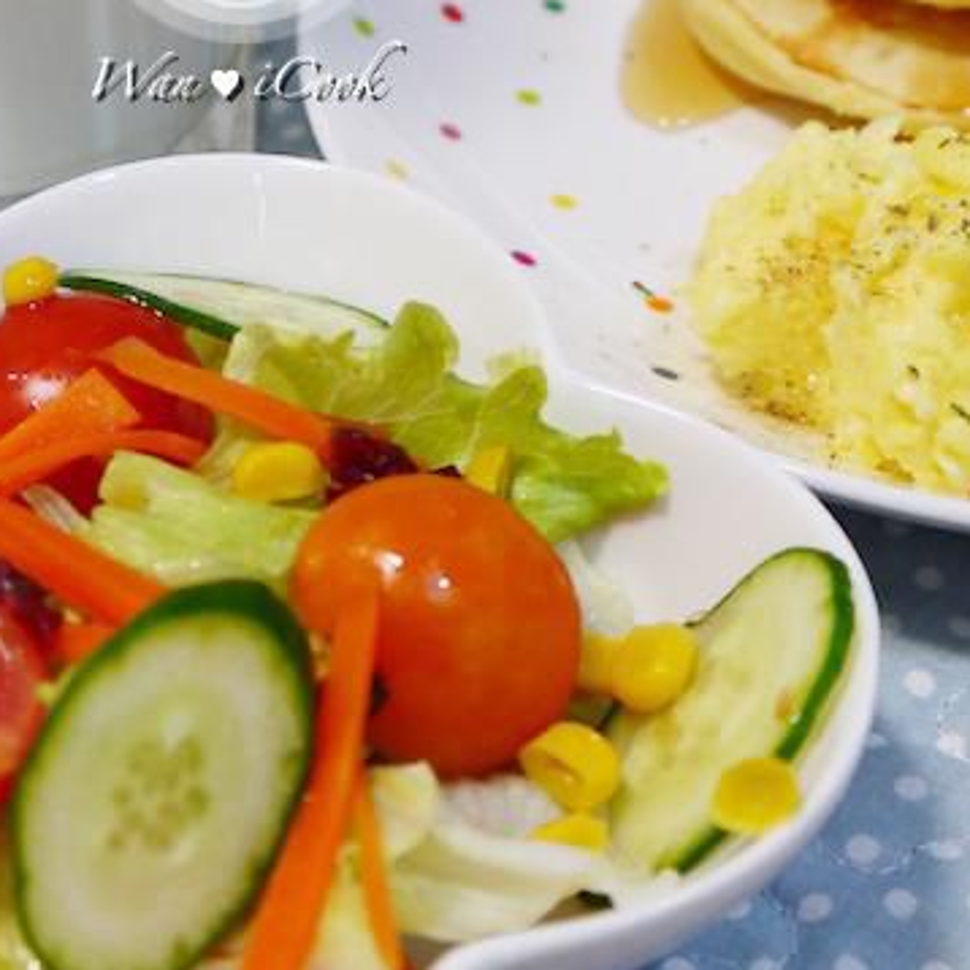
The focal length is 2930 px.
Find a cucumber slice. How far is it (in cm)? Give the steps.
Pixel: (732, 705)
Edges: (624, 854), (838, 559)
Size in pixels = sqrt((838 - 624)**2 + (854 - 559)**2) = 364 px
Real size ~ 3.9 cm
Distance from the camera = focal length * real size / size in pixels = 2930 * 3.9 / 364 = 31.4 cm
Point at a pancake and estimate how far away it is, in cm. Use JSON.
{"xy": [922, 39], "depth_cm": 47.4}
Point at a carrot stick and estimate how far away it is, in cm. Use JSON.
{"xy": [9, 480], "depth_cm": 31.9}
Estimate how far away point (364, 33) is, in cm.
45.5
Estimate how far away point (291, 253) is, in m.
0.380
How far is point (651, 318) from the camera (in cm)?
42.2
